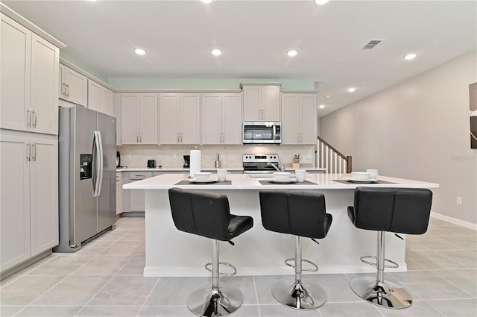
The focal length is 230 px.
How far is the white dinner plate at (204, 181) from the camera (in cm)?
209.1
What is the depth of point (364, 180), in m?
2.093
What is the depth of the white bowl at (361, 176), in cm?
210.2
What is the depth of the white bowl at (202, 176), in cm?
207.0
